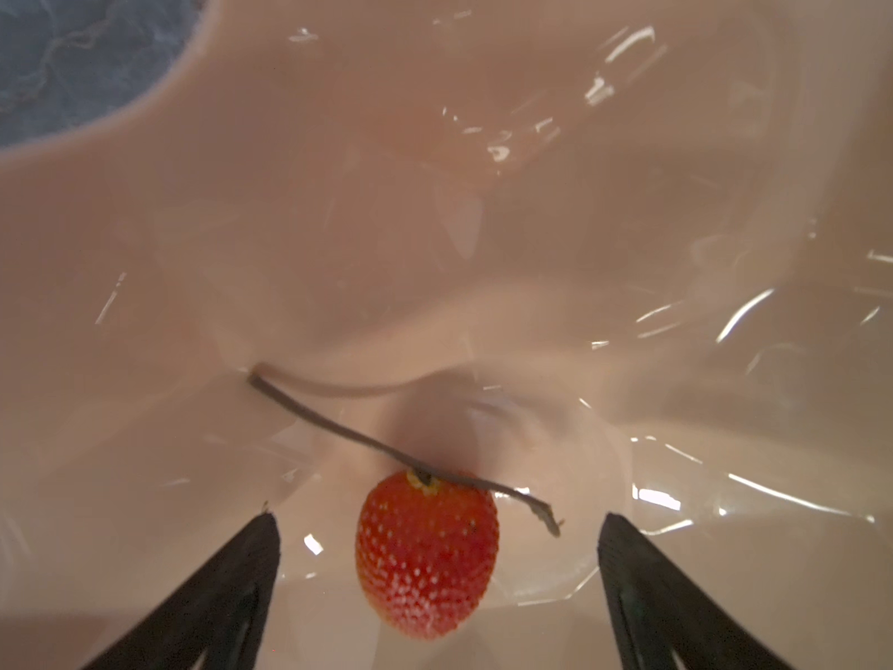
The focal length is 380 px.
Input: can you tell me if the thin brown stem near (337, 428) is down or up from the red strawberry near (427, 556) in the picture? Answer in JSON.
Output: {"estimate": "up"}
Input: Would a leftward move of the gripper carry it away from the thin brown stem near (337, 428)? Answer in JSON.
Output: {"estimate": false}
